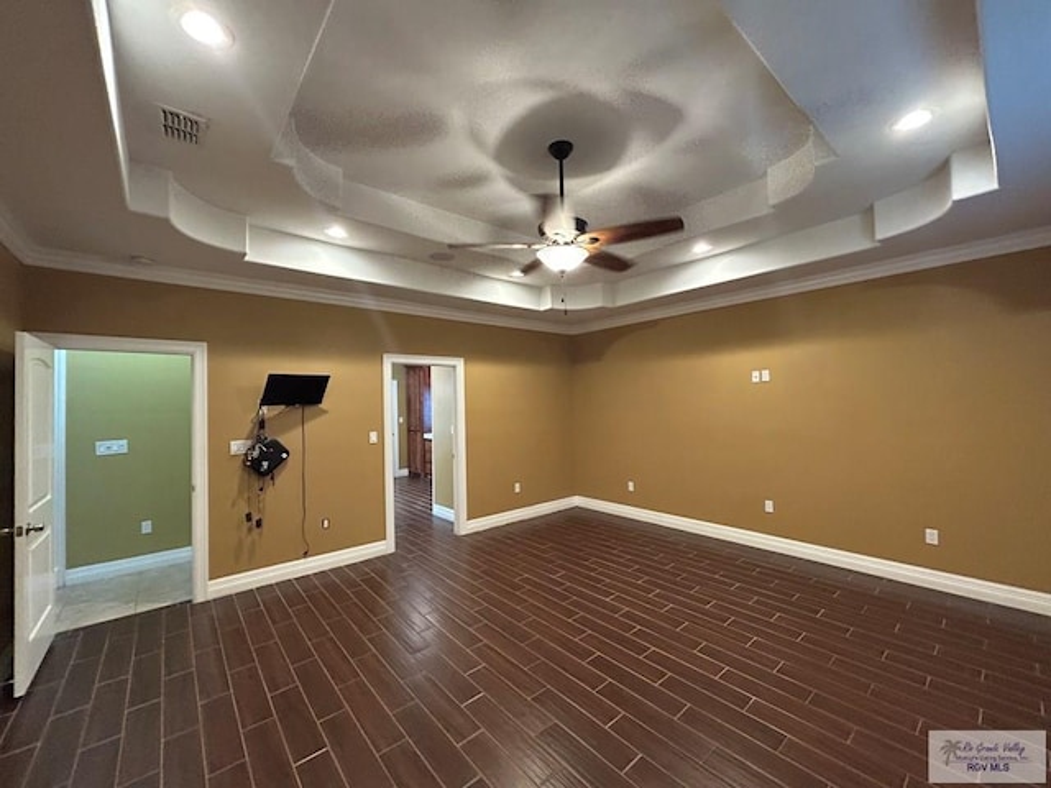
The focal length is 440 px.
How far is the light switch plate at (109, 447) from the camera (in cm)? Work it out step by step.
Opposite edges: (95, 449), (128, 446)
True size: about 33.7 cm
Apparent size = sqrt((128 - 95)^2 + (449 - 446)^2) = 33 px
Depth = focal length * true size / apparent size = 440 * 33.7 / 33 = 449.3 cm
